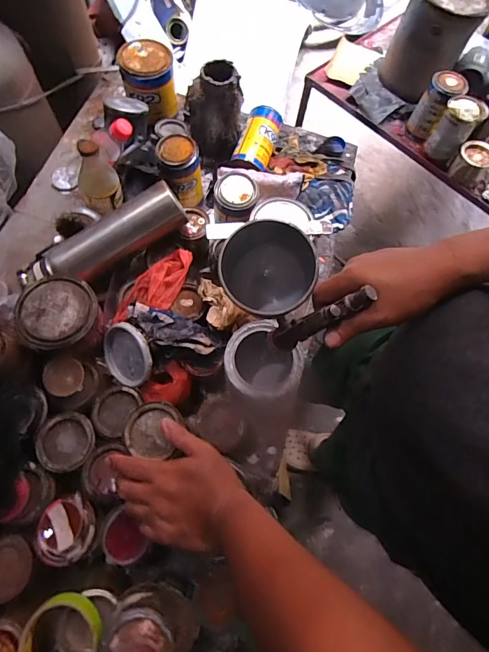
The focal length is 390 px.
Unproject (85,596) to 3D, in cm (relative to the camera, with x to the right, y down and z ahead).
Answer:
(-18.6, 30.7, 49.6)

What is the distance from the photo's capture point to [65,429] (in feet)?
1.826

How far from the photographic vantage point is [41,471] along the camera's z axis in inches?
21.28

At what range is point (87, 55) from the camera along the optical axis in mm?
862

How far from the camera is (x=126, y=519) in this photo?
0.498 meters

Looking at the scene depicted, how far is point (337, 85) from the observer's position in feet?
2.948

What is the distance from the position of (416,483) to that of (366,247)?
1.420 m

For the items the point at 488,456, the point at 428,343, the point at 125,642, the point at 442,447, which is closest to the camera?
the point at 488,456

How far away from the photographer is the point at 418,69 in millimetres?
822

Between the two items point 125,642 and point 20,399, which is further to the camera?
point 20,399

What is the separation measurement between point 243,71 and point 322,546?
218.5 cm

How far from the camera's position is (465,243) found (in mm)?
359

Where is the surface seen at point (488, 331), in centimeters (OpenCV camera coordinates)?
(18.3, 0.2, 29.9)

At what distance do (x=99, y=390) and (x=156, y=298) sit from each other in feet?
0.505

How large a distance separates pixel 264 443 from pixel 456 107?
0.740 meters

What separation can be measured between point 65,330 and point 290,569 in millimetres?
390

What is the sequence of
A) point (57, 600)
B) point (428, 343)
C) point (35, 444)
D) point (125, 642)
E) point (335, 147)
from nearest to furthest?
point (428, 343) → point (125, 642) → point (57, 600) → point (35, 444) → point (335, 147)

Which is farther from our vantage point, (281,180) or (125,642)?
(281,180)

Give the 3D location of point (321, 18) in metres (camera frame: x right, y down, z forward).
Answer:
(0.414, -1.680, 1.912)

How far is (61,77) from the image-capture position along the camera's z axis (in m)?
0.872

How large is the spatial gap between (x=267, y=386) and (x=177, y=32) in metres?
1.216

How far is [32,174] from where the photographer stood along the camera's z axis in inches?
33.14

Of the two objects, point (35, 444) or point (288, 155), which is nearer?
point (35, 444)
